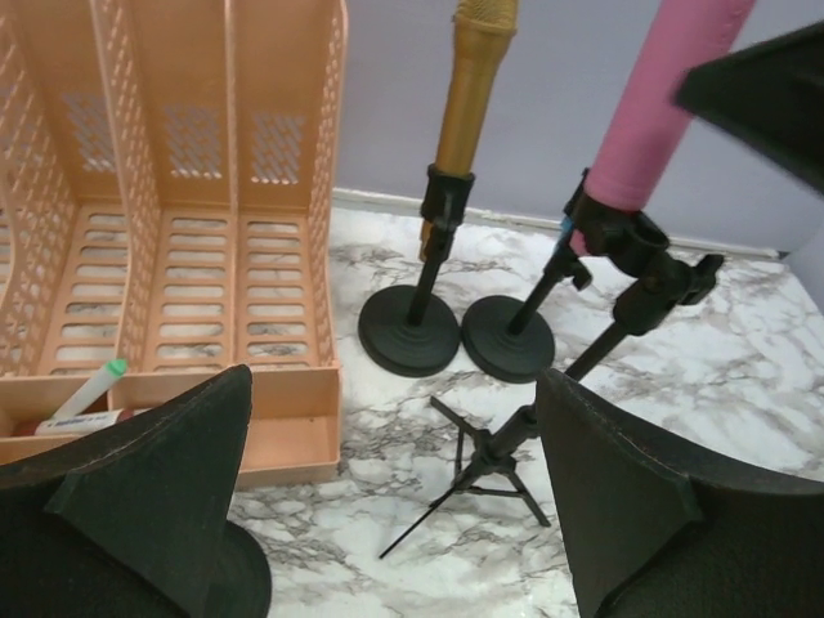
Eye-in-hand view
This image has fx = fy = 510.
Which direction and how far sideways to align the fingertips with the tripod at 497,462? 0.069 metres to the right
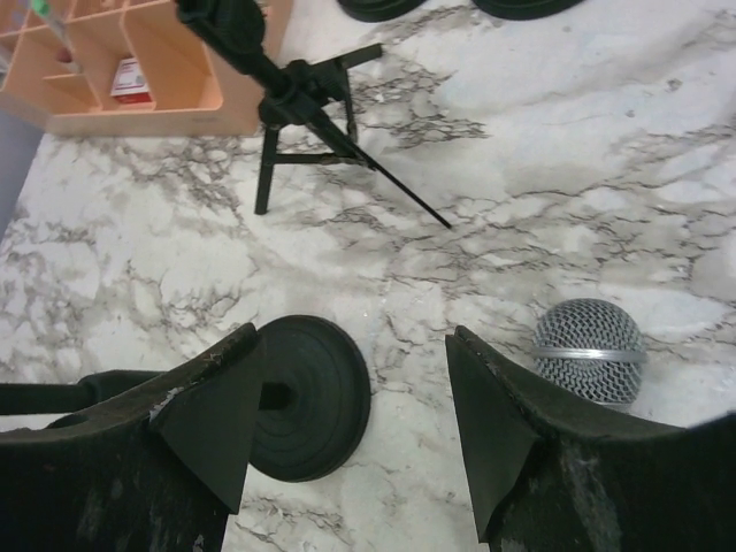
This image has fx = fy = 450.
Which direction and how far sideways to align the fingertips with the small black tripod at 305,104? 0.029 metres to the left
